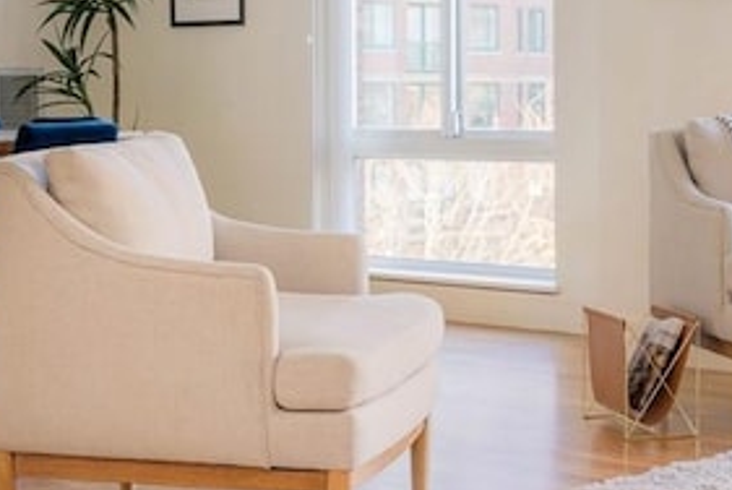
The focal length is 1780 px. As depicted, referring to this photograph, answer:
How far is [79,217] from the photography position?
350cm

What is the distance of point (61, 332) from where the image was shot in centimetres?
343

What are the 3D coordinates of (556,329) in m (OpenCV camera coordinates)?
(0.76, 0.34, 7.12)

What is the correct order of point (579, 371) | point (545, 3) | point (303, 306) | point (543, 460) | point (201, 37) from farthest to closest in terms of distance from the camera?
1. point (201, 37)
2. point (545, 3)
3. point (579, 371)
4. point (543, 460)
5. point (303, 306)

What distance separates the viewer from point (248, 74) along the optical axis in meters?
8.40

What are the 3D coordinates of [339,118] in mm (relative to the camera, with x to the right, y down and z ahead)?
(-117, -574, 8117)

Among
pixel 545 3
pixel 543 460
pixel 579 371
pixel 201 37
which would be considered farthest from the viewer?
pixel 201 37

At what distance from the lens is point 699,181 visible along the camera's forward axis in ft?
17.1

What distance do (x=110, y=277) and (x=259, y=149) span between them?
5048 millimetres

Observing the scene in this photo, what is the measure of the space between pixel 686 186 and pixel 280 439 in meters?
2.09

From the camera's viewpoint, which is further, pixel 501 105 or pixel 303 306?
pixel 501 105

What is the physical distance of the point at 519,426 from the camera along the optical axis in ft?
16.6

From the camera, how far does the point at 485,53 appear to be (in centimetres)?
750

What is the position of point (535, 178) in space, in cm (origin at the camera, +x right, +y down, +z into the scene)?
(70, -27, 735)

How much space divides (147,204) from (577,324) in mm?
3631

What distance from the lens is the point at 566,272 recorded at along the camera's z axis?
7.04 metres

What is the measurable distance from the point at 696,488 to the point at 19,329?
162cm

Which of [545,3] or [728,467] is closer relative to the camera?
[728,467]

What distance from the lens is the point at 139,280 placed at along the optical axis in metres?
3.37

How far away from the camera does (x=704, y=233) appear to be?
4812 millimetres

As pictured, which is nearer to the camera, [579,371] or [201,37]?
[579,371]

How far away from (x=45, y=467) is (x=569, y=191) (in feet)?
12.6

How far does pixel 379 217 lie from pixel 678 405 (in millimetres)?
2943
